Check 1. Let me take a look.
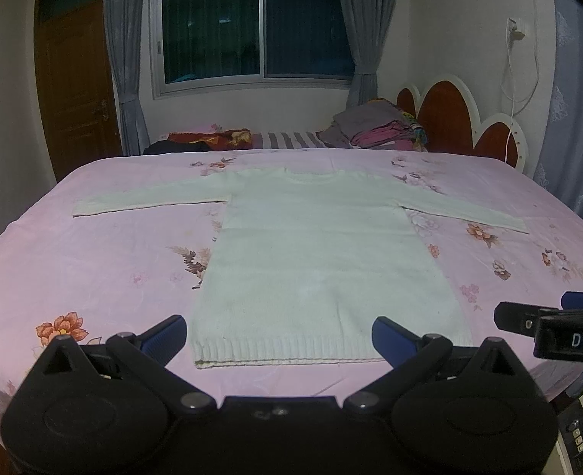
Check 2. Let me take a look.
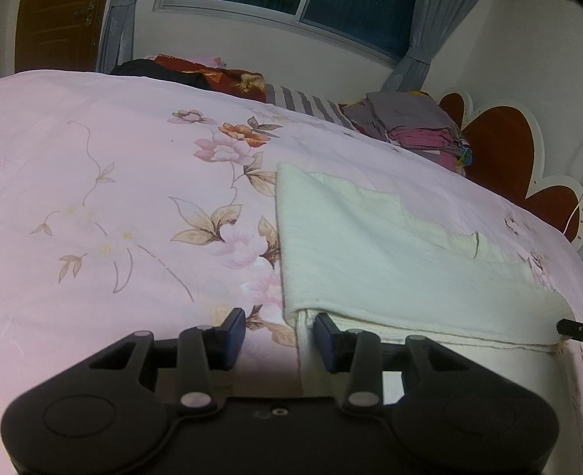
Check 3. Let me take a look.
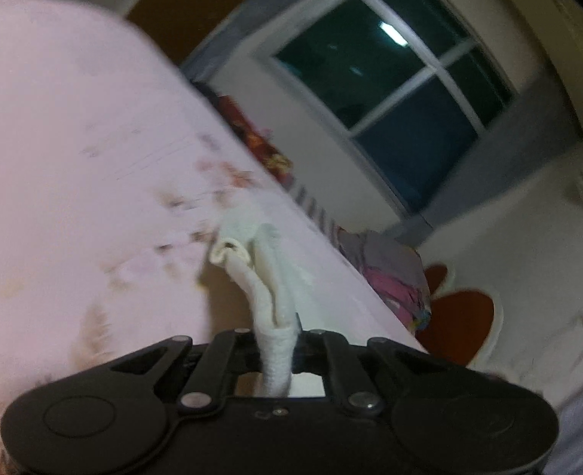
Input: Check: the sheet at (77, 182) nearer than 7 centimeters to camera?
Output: No
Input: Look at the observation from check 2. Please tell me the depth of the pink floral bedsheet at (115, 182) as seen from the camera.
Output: 18.6 centimeters
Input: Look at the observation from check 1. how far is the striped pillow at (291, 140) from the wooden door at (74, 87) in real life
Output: 197.7 centimeters
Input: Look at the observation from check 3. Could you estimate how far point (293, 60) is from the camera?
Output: 174.0 centimeters
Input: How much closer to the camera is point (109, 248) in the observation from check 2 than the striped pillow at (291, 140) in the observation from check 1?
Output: 188.0 centimeters
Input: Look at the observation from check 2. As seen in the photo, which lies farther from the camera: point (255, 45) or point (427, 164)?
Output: Point (255, 45)
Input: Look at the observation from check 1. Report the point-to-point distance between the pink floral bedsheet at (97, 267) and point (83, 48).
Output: 238.6 centimeters
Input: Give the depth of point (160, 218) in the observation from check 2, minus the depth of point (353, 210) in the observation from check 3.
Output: -185.3 centimeters
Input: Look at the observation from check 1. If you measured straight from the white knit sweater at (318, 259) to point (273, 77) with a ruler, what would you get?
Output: 209.7 centimeters
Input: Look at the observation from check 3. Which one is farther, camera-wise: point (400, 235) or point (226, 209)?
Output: Point (400, 235)
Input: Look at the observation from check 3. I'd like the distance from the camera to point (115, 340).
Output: 13.7 centimeters
